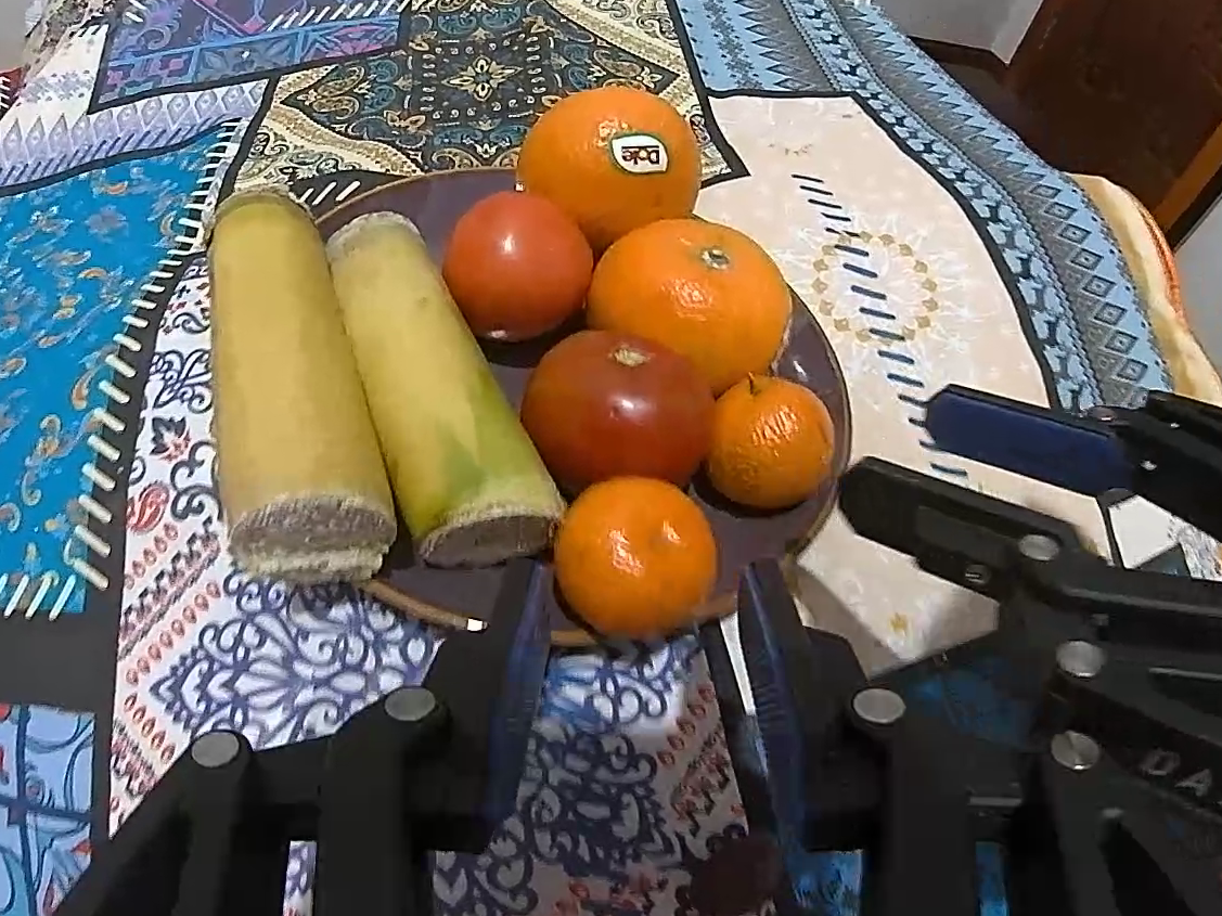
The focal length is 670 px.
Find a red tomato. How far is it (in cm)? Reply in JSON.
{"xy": [613, 402], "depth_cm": 15.6}
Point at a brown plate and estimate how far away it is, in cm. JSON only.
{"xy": [450, 598], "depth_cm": 14.0}
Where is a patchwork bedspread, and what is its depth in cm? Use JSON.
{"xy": [384, 7], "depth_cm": 32.0}
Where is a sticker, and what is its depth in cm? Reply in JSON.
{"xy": [637, 153], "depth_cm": 20.4}
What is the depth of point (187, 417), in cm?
16.8
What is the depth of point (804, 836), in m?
0.062
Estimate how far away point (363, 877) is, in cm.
4.9
